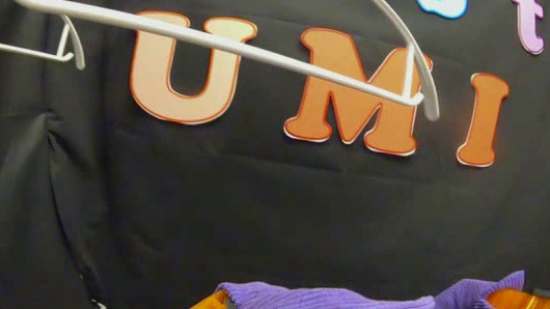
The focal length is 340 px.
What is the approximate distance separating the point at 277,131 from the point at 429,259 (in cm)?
56.6

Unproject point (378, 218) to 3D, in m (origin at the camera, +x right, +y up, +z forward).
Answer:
(0.270, -0.189, 0.821)

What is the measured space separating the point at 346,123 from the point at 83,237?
2.818 feet

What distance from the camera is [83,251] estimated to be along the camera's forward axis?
87.1 centimetres

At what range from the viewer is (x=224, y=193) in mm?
831

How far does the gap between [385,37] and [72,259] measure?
1166 millimetres

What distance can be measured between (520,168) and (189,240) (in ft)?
3.036

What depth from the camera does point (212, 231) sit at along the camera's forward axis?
840 millimetres

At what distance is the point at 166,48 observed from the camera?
2.584 feet

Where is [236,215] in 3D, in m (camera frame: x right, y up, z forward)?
(-0.098, -0.178, 0.835)

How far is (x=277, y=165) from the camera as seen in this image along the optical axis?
0.824 meters

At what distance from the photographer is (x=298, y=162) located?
2.704 ft

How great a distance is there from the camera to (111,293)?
898 millimetres

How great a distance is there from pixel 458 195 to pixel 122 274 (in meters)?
0.993

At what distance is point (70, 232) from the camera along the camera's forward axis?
0.853m

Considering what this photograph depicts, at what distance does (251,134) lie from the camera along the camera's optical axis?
0.817 m

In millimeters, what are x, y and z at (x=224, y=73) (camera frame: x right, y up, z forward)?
(-122, 228, 787)

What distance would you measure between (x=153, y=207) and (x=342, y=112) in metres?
0.576
